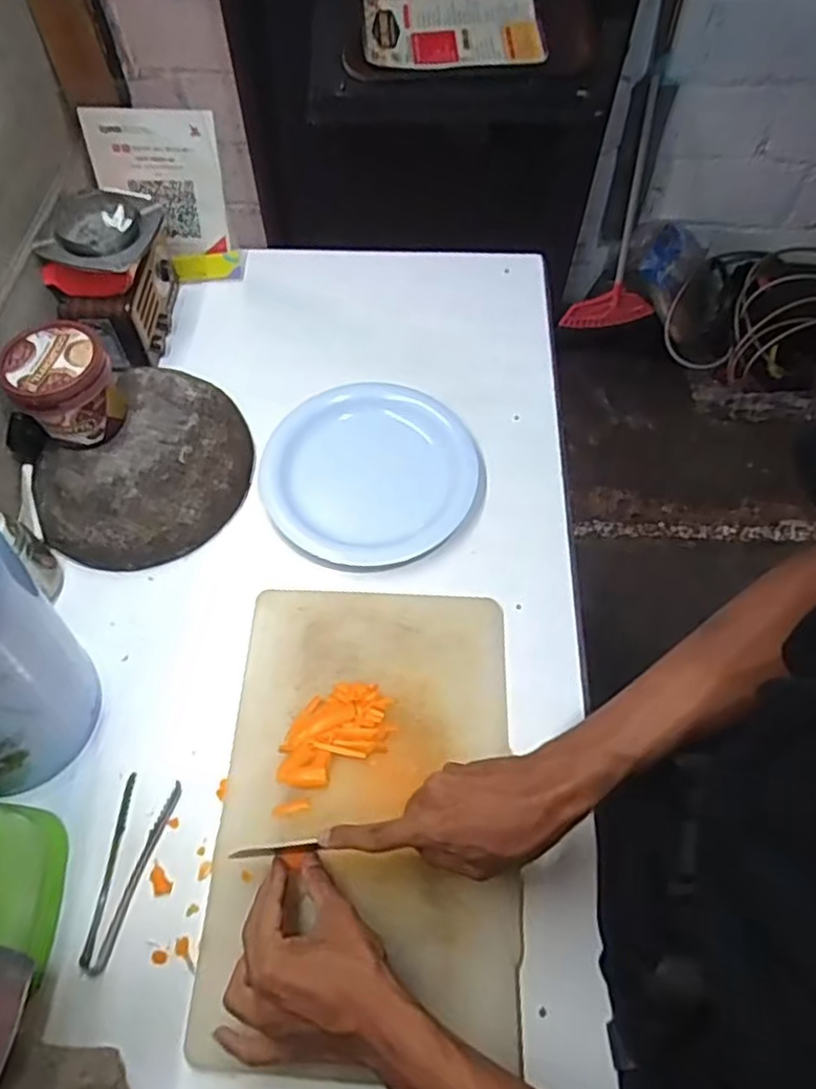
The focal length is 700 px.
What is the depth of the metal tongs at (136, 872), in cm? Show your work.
Edges: (182, 789), (89, 976)
True span ≈ 16.3 cm
Apparent span = √((182 − 89)² + (976 − 789)²) = 209 px
Distance from the camera = focal length × true span ÷ apparent span = 700 × 16.3 ÷ 209 = 54.6 cm
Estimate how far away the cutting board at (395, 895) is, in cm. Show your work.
Edges: (493, 600), (496, 1063)
True span ≈ 37.3 cm
Apparent span = √((496 − 493)² + (1063 − 600)²) = 463 px
Distance from the camera = focal length × true span ÷ apparent span = 700 × 37.3 ÷ 463 = 56.4 cm
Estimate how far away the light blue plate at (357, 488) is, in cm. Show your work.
Edges: (257, 477), (484, 477)
True span ≈ 23.8 cm
Apparent span = 484 − 257 = 227 px
Distance from the camera = focal length × true span ÷ apparent span = 700 × 23.8 ÷ 227 = 73.4 cm
